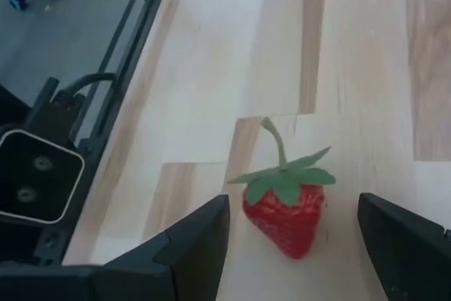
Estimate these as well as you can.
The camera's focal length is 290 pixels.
(1) What is the depth value of the small red toy strawberry at column 284, row 214?
Solution: 0.091 m.
